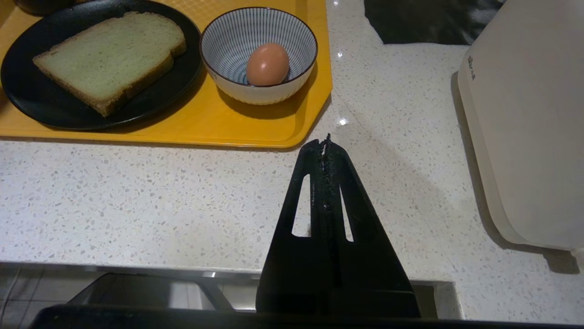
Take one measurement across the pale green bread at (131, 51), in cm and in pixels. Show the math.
Actual span ≈ 13.6 cm
Endpoints: (65, 89), (177, 25)
Apparent span = √((177 − 65)² + (89 − 25)²) = 129 px
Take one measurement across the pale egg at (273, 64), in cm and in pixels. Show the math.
Actual span ≈ 4.3 cm
Endpoints: (247, 64), (289, 64)
Apparent span = 289 − 247 = 42 px
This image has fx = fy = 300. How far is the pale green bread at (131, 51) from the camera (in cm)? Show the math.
Distance = focal length × actual span ÷ apparent span = 300 × 13.6 ÷ 129 = 31.6 cm
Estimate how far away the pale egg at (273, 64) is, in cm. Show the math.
Distance = focal length × actual span ÷ apparent span = 300 × 4.3 ÷ 42 = 30.7 cm
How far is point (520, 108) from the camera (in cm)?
23.7
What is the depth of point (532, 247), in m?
0.28
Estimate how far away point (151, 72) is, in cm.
30.9
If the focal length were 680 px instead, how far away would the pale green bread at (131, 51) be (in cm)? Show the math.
Distance = focal length × actual span ÷ apparent span = 680 × 13.6 ÷ 129 = 71.7 cm
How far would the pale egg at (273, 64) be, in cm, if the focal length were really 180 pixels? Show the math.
Distance = focal length × actual span ÷ apparent span = 180 × 4.3 ÷ 42 = 18.4 cm
